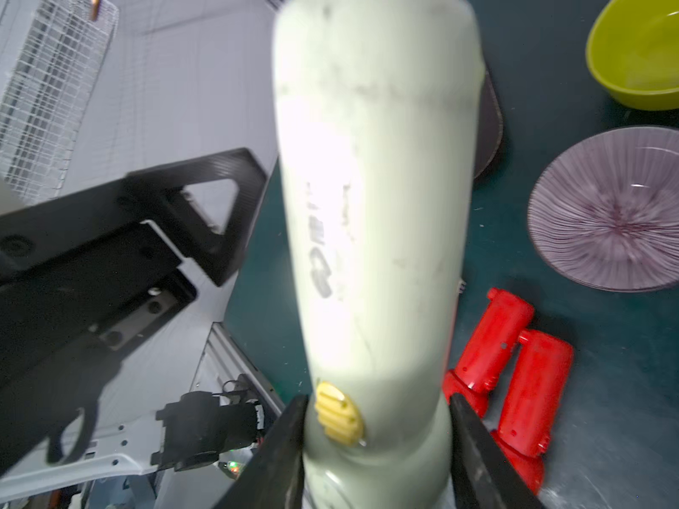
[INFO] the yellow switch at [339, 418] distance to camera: 7.1 centimetres
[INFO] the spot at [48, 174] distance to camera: 52.6 centimetres
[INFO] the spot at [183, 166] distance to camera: 14.7 centimetres
